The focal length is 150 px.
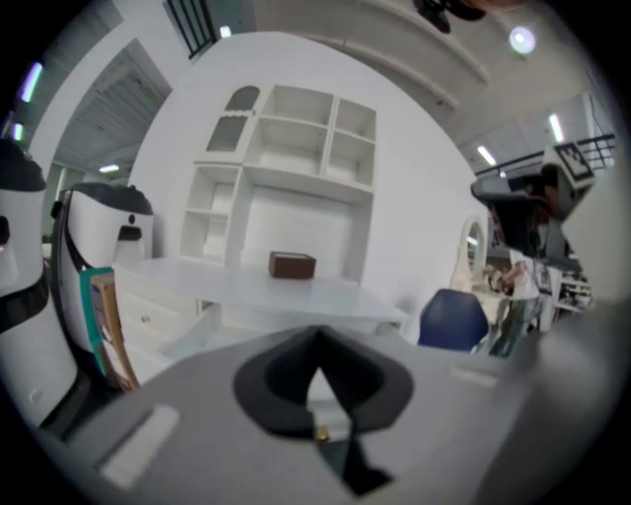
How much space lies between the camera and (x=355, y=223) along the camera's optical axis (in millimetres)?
917

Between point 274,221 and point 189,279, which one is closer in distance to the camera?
point 189,279

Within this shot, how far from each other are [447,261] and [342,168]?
1269 mm

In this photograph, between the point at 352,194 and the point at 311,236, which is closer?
the point at 352,194

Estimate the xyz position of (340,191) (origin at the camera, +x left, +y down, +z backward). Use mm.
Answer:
(-137, -347, -796)

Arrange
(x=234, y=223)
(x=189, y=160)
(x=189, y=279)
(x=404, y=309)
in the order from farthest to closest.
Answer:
(x=404, y=309)
(x=189, y=160)
(x=234, y=223)
(x=189, y=279)

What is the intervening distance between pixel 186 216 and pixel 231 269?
378 mm

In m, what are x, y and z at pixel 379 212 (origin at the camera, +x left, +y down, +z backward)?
(-0.442, -0.288, -0.983)

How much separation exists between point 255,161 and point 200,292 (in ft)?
2.60

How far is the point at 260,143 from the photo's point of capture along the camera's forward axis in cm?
75.0

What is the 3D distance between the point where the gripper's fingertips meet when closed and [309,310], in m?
0.26

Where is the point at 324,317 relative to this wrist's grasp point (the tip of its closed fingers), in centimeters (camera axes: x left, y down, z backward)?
(-1.3, 10.1, -23.2)

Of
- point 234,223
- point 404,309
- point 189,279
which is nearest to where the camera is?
point 189,279

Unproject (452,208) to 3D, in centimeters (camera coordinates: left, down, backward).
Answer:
(-133.2, -44.0, -112.7)

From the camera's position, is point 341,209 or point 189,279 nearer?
point 189,279

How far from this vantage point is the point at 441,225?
110.1 centimetres

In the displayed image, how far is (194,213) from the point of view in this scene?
648 mm

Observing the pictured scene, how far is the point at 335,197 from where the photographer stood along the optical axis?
2.959 ft

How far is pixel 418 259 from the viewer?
3.497 feet

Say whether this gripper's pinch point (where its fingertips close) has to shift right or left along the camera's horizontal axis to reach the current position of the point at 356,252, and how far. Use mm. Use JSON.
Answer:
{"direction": "right", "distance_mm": 225}

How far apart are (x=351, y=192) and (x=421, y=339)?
0.98 meters

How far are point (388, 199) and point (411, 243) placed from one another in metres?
0.38

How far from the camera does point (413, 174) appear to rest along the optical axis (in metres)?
1.02

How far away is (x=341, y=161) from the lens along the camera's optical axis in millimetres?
927

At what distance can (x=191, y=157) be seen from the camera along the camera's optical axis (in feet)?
2.47

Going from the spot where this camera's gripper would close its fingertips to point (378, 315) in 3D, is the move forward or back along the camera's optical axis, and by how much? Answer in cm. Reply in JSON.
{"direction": "forward", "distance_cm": 26.9}

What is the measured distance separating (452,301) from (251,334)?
1.07m
